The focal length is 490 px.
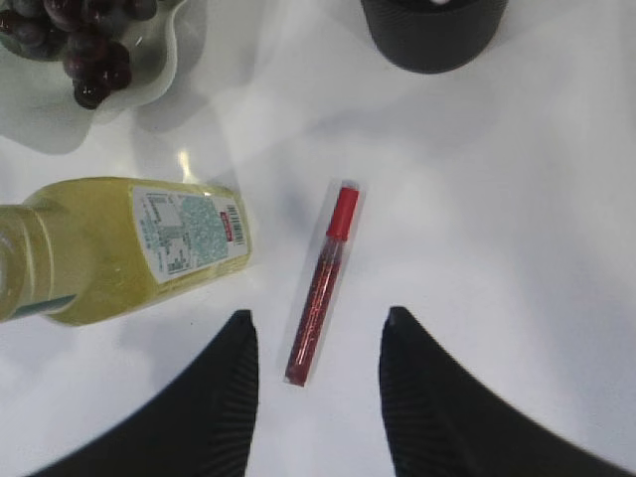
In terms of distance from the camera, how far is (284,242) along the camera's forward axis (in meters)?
0.32

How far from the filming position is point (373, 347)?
30.8cm

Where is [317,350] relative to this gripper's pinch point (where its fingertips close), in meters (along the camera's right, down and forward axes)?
(0.000, 0.059, 0.195)

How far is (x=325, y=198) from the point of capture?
314 mm

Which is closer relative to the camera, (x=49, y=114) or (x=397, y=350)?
(x=397, y=350)

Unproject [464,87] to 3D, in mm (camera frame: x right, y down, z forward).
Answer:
(87, -79, 293)

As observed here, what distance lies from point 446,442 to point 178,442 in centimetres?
3.7

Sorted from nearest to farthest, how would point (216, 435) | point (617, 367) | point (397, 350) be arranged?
point (216, 435) → point (397, 350) → point (617, 367)

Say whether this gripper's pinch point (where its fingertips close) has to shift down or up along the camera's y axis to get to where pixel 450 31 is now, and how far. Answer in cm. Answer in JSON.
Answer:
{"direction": "up", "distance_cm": 11.2}

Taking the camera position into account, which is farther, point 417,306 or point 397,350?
point 417,306

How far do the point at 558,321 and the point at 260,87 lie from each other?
0.763 ft

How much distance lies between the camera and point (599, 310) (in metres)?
0.28

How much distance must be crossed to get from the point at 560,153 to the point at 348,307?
15.6 cm

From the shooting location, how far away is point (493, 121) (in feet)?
0.95

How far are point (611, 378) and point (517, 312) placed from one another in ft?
0.20

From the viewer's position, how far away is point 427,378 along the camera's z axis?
0.09 metres

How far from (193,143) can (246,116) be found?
0.139ft

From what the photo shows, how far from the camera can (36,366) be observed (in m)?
0.37

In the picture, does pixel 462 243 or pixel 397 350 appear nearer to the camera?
pixel 397 350

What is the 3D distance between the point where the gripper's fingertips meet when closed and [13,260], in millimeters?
102

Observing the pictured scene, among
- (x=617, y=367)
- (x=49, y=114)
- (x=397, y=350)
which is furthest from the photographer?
(x=49, y=114)

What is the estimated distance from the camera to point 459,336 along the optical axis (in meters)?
0.30

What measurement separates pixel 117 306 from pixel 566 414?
0.25m

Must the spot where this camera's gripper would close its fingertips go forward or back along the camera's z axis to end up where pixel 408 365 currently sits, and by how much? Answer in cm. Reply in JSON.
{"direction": "back", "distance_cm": 3.1}

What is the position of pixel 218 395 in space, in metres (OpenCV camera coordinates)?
(-0.017, 0.028, 0.079)

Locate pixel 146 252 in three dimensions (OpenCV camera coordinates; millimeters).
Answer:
(-72, 14, 205)

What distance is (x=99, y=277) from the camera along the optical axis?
0.19m
